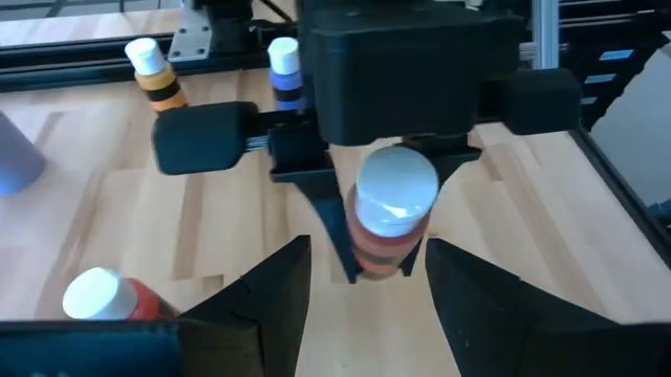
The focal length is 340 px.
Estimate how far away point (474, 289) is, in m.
0.08
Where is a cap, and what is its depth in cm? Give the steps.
Pixel: (283, 48)
Edges: (282, 37), (285, 74)
Apparent size = sqrt((285 - 282)^2 + (74 - 37)^2) = 37 px
Real size: about 3.2 cm
Distance = focal length * real size / apparent size = 340 * 3.2 / 37 = 29.4 cm
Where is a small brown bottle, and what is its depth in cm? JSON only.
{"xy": [392, 195], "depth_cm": 10.9}
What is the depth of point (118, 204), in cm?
32.0
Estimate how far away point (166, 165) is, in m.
0.14
